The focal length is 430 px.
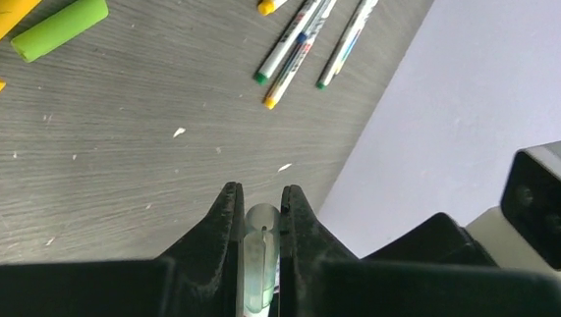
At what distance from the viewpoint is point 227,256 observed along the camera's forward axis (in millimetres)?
88

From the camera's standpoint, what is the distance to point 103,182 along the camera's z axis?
0.850 feet

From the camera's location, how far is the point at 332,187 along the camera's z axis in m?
0.801

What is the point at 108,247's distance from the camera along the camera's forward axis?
0.299 metres

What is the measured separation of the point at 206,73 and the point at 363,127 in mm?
496

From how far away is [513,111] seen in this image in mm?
681

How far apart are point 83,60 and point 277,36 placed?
0.177 meters

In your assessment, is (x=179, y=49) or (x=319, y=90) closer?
(x=179, y=49)

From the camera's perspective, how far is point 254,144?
413 mm

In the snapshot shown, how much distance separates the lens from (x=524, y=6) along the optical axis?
66.6cm

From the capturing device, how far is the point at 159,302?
0.040 meters

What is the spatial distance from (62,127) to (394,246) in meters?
0.174

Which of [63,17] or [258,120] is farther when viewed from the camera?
[258,120]

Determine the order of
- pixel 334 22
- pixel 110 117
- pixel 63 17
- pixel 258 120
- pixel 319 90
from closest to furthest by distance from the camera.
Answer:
pixel 63 17 → pixel 110 117 → pixel 258 120 → pixel 334 22 → pixel 319 90

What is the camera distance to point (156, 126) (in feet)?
0.900

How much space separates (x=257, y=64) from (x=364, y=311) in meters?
0.319

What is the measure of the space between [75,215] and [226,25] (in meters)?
0.154

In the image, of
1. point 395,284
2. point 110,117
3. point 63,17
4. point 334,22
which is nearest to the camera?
point 395,284

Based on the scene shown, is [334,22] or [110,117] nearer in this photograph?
[110,117]

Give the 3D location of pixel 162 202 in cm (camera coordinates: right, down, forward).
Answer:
(-9.2, 3.4, 33.0)

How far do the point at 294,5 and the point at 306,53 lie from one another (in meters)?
0.052

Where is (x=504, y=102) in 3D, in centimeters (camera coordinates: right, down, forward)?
(35.8, -9.0, 68.5)

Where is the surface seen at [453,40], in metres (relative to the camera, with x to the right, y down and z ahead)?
(0.288, -0.197, 0.707)
